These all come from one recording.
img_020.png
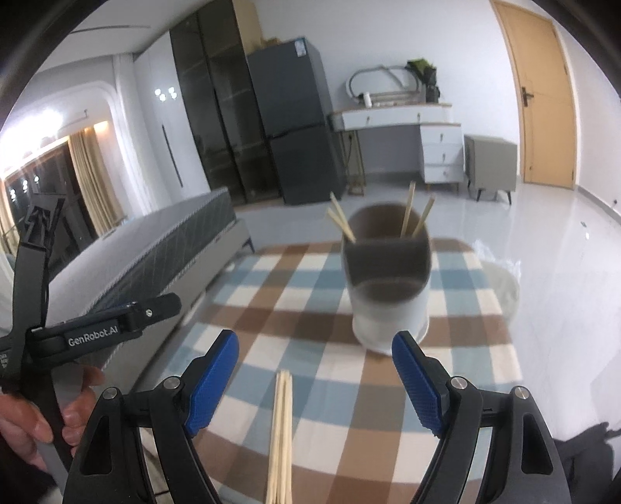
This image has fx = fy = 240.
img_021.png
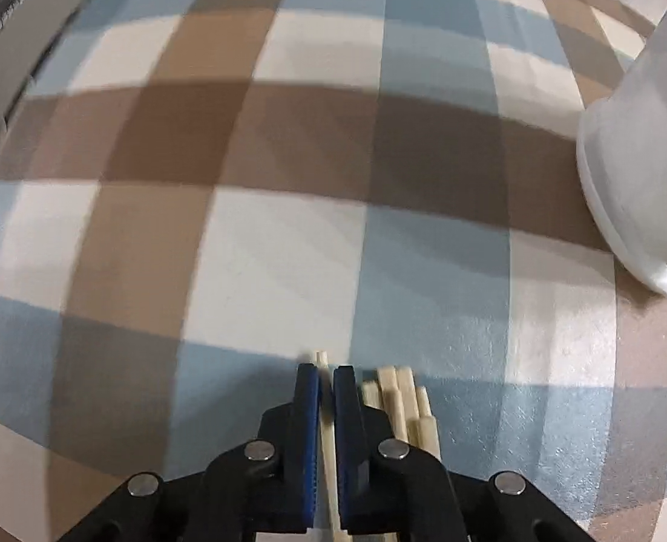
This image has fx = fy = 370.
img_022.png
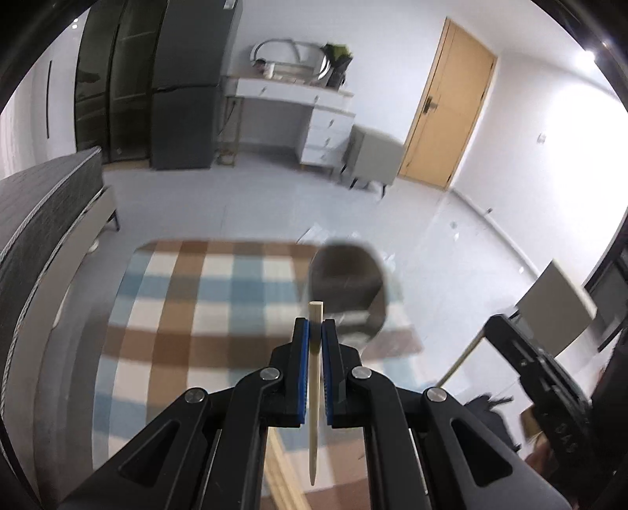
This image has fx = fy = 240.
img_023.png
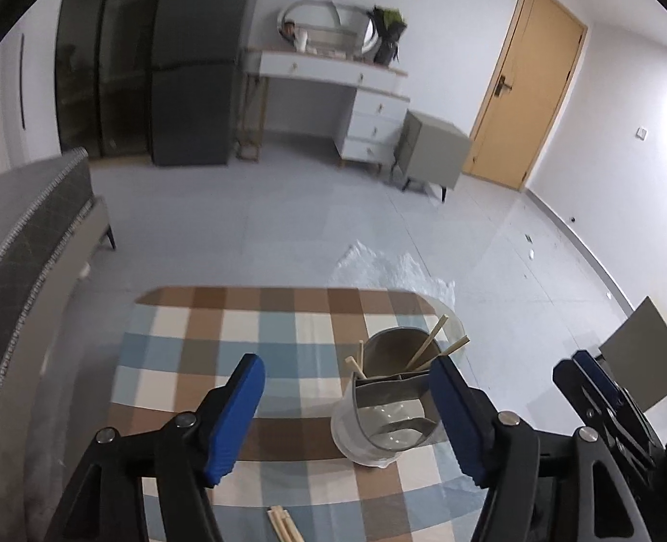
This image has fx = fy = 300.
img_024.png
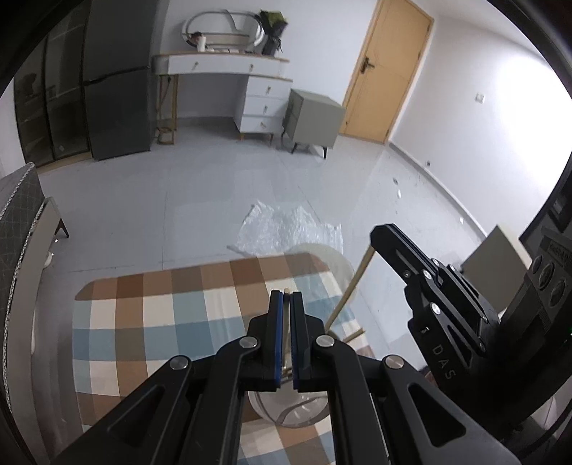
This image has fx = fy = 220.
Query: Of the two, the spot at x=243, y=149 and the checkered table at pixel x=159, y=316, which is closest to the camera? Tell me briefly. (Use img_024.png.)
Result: The checkered table at pixel x=159, y=316, it seems.
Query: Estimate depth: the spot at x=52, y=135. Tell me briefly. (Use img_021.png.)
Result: The spot at x=52, y=135 sits about 15.8 cm away.
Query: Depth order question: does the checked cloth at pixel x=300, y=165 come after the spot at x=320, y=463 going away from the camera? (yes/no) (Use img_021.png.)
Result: yes
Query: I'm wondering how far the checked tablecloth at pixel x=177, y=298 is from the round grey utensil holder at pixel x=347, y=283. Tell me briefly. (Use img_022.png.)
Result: About 30.0 cm, straight-line.
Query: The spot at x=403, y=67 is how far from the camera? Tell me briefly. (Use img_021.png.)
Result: About 17.0 cm from the camera.
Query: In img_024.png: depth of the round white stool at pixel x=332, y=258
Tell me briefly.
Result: Roughly 75.8 cm.
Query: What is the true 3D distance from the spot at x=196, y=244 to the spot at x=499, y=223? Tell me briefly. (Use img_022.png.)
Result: Roughly 289.1 cm.
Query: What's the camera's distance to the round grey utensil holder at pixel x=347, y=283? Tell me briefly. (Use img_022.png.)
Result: Approximately 30.2 cm.
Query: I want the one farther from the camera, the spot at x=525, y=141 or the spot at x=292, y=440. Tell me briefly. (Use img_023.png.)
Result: I think the spot at x=525, y=141.
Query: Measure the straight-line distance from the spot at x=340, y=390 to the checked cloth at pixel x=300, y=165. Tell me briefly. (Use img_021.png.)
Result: Close to 9.4 cm.
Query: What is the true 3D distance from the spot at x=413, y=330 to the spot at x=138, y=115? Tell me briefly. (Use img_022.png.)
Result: That's roughly 205.7 cm.
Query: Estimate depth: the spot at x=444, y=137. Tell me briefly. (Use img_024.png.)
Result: About 194.3 cm.
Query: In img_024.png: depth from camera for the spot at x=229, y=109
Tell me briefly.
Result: It's 182.5 cm away.
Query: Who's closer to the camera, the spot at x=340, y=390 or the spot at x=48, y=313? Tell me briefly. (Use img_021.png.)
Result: The spot at x=340, y=390.
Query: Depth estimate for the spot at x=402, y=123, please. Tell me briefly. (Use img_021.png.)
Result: The spot at x=402, y=123 sits about 15.9 cm away.
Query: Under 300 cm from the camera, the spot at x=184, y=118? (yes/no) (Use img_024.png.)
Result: yes
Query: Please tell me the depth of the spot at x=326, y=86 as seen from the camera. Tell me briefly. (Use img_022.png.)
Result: Roughly 162.7 cm.
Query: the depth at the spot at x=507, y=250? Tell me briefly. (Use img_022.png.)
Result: Looks like 196.2 cm.
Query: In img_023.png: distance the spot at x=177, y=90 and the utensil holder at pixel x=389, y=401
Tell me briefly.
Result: Looks like 170.4 cm.
